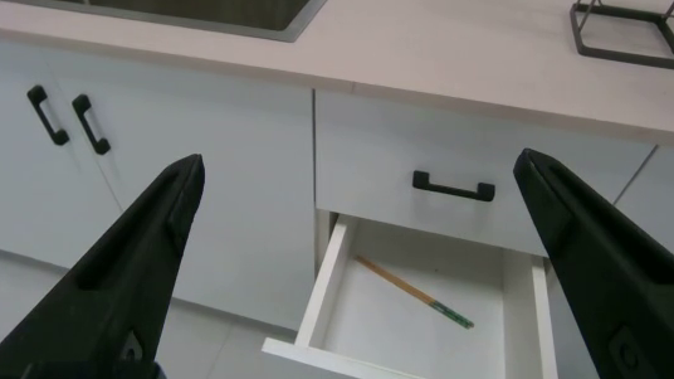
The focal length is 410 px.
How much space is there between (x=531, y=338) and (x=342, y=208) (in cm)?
32.9

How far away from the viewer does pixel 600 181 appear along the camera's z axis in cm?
47.8

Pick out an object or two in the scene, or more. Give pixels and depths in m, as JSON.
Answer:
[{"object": "chopstick", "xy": [418, 294], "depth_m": 0.723}, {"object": "drawer", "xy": [322, 300], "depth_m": 0.569}]

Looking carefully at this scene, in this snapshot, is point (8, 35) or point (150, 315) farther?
point (8, 35)

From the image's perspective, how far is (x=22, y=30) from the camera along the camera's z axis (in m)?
0.524

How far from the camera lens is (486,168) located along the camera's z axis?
505 millimetres

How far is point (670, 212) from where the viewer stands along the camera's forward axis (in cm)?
47.9

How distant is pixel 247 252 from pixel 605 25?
677 millimetres

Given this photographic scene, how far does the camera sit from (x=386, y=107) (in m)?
0.481

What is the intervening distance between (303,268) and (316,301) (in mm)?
179

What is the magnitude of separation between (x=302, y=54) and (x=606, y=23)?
1.481ft

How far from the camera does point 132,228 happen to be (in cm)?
9.4

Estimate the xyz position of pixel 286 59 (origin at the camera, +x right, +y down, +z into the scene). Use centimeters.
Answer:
(-6.0, -15.4, 48.5)

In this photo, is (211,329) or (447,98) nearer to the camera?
(447,98)

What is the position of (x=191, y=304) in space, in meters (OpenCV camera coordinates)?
(-0.373, 0.296, 1.037)

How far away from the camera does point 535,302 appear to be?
58.5 centimetres

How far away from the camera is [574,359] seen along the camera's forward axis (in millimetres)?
716

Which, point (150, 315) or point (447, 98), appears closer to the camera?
point (150, 315)
